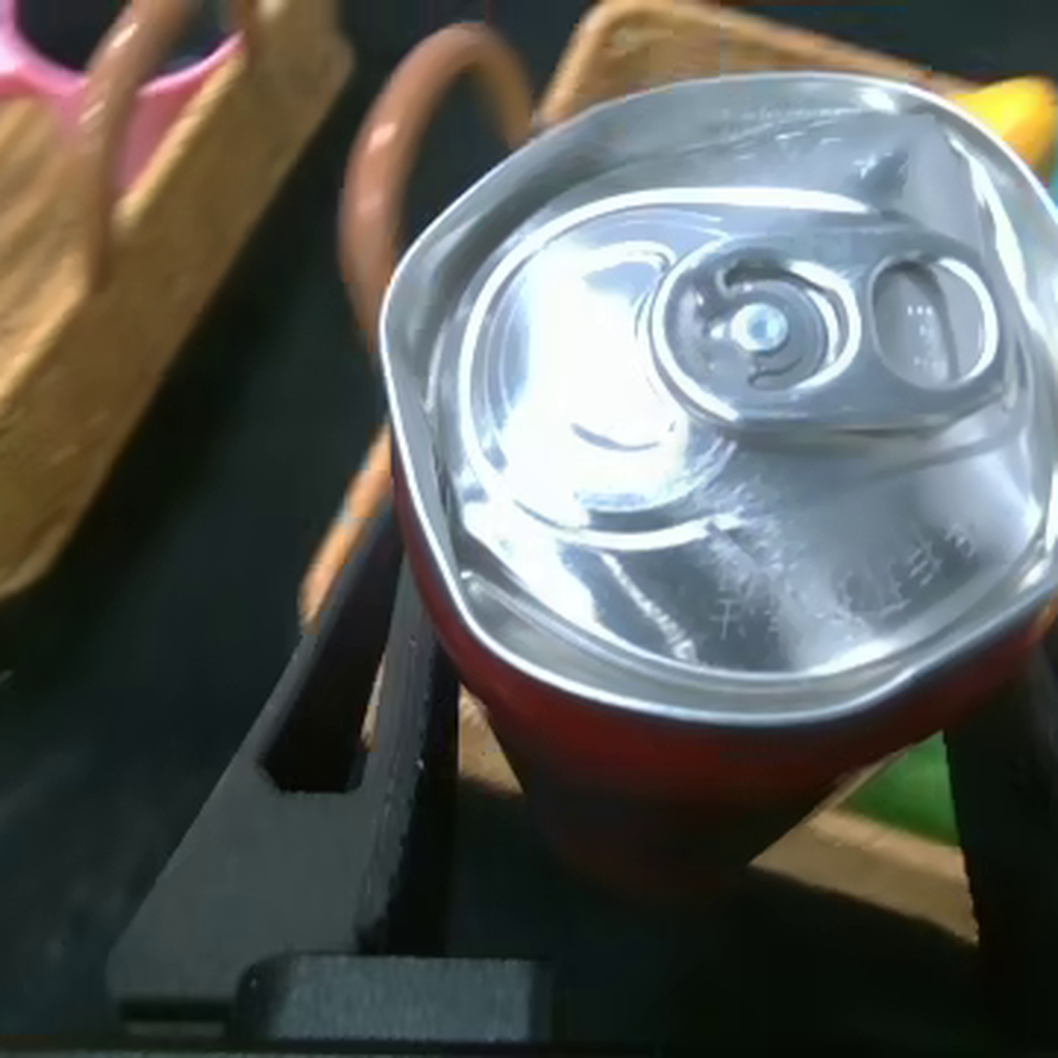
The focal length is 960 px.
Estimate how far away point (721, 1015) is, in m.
0.28
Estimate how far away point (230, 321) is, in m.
0.37
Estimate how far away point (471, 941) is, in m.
0.28
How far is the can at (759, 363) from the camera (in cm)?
9.3
